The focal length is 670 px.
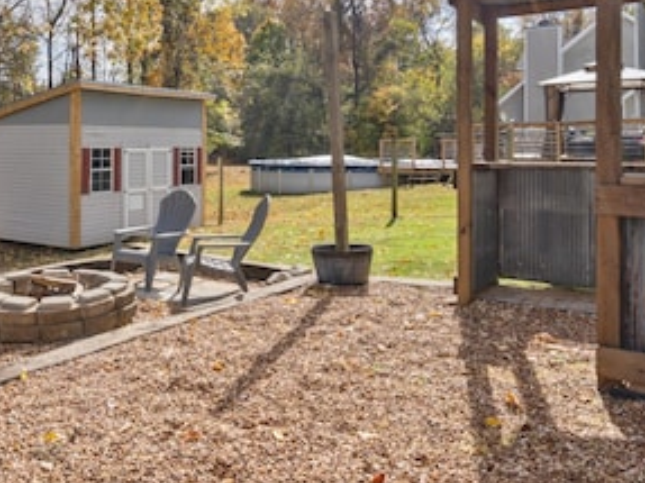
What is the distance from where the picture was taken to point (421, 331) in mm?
5261

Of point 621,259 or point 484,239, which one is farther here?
point 484,239

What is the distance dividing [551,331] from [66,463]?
3776 mm

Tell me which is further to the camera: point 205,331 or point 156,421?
point 205,331

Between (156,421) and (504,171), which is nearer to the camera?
(156,421)

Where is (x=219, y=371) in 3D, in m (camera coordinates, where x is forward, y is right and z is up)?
(4.19, -0.65, -0.79)

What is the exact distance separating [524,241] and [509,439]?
3.82 m

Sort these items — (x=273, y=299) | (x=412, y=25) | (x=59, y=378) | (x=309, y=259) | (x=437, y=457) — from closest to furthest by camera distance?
(x=437, y=457), (x=59, y=378), (x=273, y=299), (x=309, y=259), (x=412, y=25)

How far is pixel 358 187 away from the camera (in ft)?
76.2

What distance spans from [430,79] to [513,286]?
26443 mm

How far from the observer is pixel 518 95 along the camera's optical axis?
91.6ft

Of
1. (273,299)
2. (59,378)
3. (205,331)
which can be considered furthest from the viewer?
(273,299)

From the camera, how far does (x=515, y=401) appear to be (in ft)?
12.9

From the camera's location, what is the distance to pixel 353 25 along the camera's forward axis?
111 feet

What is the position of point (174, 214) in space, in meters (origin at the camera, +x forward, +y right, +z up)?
(6.96, -1.58, 0.29)

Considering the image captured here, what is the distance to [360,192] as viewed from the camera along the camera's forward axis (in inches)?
861

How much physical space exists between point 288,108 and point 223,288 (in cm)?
2643

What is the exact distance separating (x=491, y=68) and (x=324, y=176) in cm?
1599

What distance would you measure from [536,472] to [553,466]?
0.12 meters

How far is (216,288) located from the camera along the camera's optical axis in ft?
22.9

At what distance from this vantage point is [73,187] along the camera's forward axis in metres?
10.3

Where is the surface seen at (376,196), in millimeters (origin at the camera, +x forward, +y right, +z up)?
(19714, 1425, 1352)

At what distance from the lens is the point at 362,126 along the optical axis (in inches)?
1239
